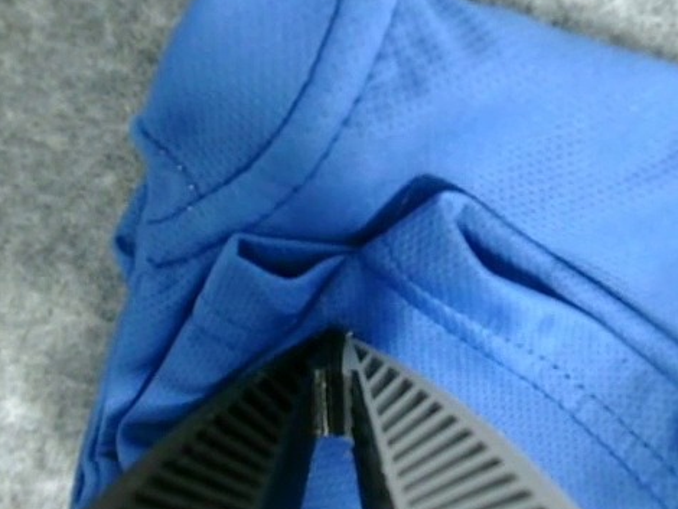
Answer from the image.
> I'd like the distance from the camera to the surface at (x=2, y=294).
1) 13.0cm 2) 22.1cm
1
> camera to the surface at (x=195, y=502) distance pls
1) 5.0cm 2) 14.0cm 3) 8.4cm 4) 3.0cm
3
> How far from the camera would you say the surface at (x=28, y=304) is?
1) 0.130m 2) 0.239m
1
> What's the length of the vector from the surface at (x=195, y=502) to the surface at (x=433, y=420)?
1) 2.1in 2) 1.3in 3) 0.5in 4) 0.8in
2
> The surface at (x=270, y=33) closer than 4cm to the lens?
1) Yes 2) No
2
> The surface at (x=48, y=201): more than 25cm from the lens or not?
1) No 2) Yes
1
